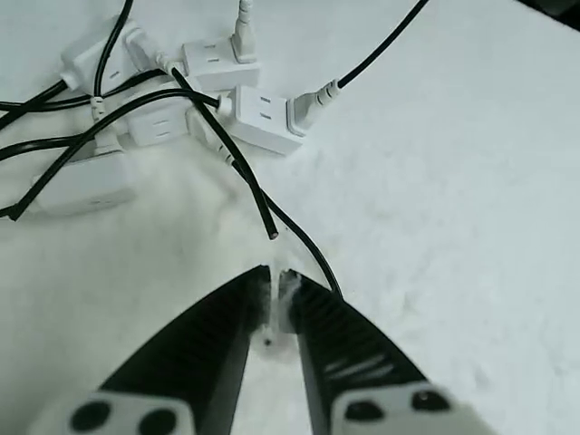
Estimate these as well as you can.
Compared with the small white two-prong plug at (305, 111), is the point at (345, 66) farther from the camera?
Yes.

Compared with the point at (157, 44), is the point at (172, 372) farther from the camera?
No.

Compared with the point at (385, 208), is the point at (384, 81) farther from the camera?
Yes.

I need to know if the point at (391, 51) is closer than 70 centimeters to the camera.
Yes.

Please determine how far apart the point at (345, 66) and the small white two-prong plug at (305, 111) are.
8.3 centimeters.

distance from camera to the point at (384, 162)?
27.9 centimeters.

